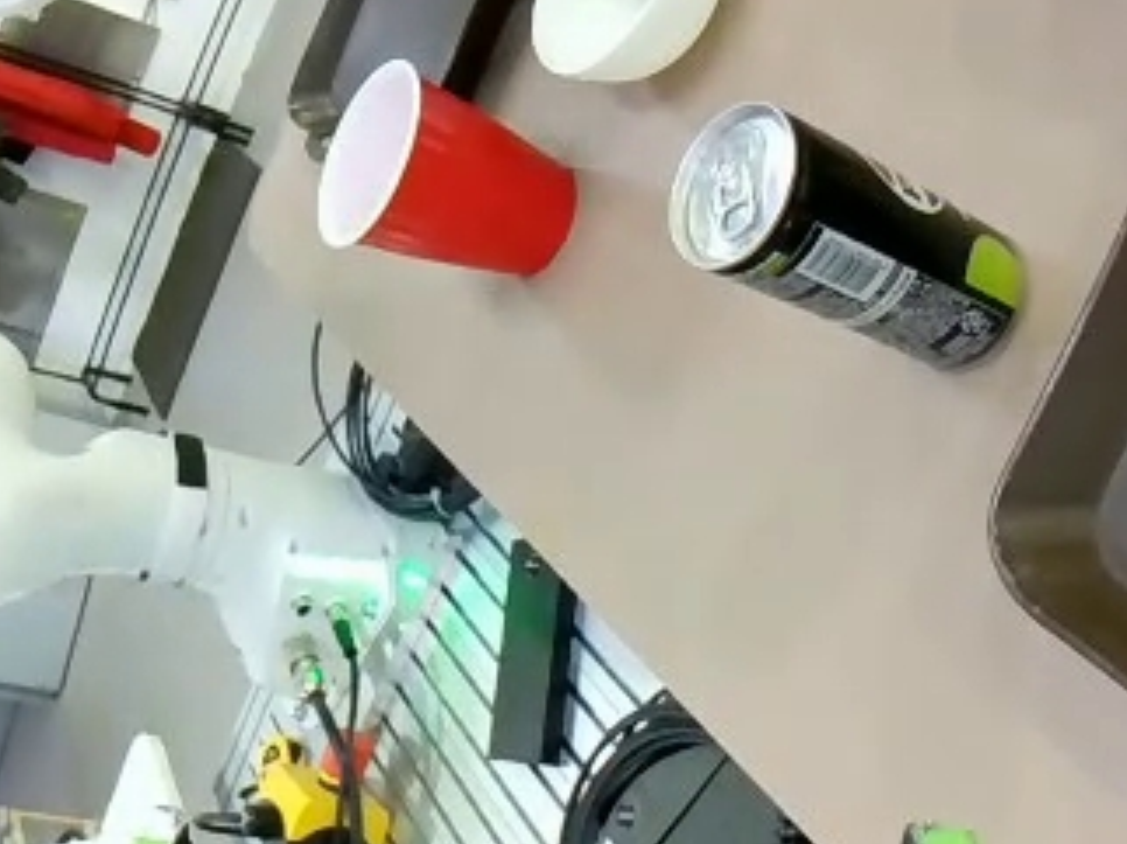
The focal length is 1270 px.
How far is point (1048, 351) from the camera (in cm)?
38.3
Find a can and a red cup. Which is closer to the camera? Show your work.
Can: at (778, 204), depth ~ 33.8 cm
Red cup: at (428, 176), depth ~ 56.6 cm
Depths: 33.8 < 56.6
Closer to the camera: can
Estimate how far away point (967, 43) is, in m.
0.434
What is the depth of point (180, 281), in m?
3.640
